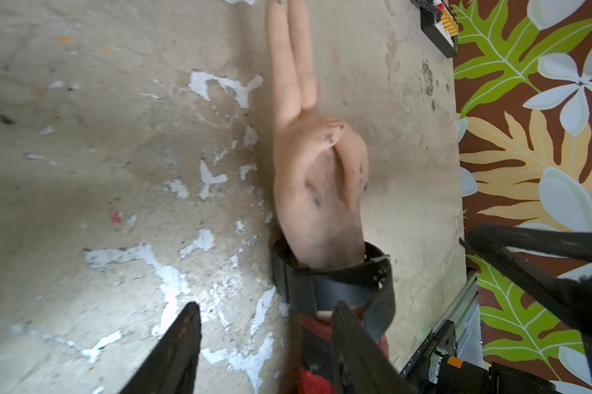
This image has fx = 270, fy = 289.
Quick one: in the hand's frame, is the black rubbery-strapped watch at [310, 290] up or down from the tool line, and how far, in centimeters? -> 4.7 down
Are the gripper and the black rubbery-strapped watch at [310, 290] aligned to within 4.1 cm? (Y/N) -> N.
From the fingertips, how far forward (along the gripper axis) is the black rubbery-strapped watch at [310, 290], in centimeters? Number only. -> 5.0
